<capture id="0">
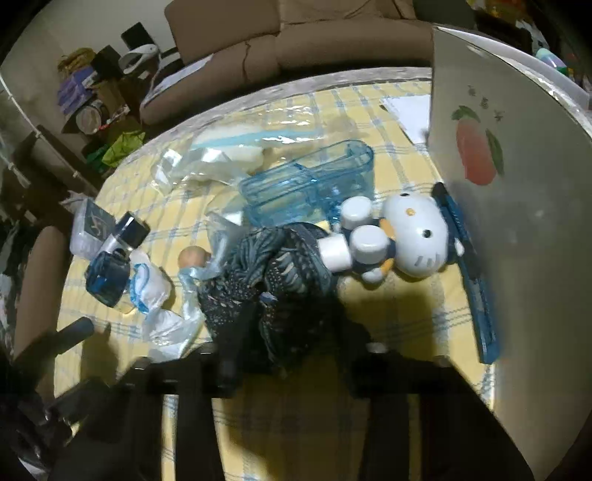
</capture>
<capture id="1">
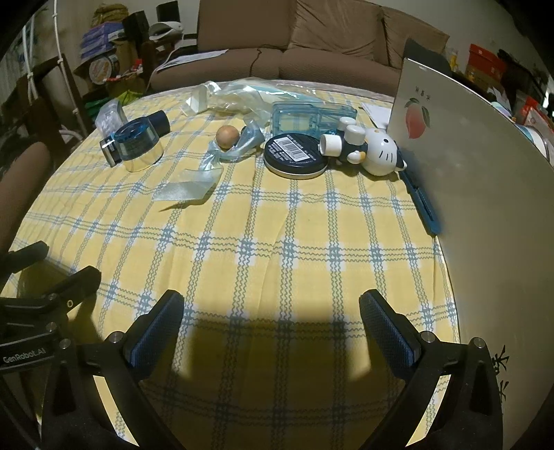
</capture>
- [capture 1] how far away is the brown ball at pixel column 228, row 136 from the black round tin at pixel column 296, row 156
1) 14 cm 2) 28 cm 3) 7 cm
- 3)
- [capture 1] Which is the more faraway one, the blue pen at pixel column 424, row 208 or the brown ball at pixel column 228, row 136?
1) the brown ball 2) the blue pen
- 1)
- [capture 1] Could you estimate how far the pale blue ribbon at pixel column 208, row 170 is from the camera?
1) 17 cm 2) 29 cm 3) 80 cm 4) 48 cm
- 1)
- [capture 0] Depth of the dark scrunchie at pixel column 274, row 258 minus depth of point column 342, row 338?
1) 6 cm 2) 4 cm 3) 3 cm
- 3)
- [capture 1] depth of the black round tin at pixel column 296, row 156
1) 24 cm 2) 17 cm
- 2)
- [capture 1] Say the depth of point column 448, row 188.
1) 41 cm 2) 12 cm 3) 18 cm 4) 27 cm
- 2)
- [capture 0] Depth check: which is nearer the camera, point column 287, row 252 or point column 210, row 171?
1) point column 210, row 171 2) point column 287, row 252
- 2)
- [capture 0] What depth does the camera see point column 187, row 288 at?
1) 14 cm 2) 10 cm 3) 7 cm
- 1)
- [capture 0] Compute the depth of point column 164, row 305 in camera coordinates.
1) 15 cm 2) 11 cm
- 1)
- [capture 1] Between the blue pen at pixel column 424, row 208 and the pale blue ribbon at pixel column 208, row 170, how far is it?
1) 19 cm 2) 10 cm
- 1)
